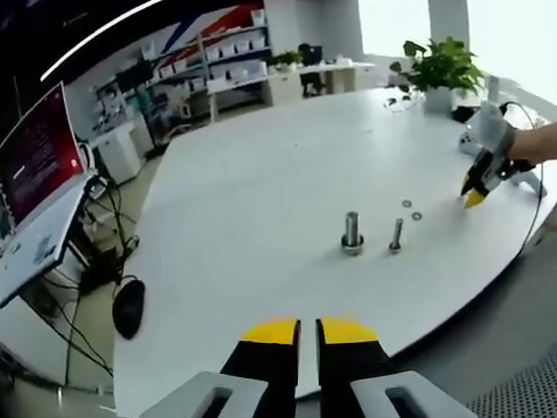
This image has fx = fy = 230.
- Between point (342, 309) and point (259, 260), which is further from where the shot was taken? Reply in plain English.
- Of point (259, 260) and point (342, 309), the one with the larger depth is point (259, 260).
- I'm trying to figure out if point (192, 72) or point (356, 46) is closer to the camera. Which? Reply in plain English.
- Out of point (192, 72) and point (356, 46), closest to the camera is point (356, 46).
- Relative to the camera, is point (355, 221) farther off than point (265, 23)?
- No.
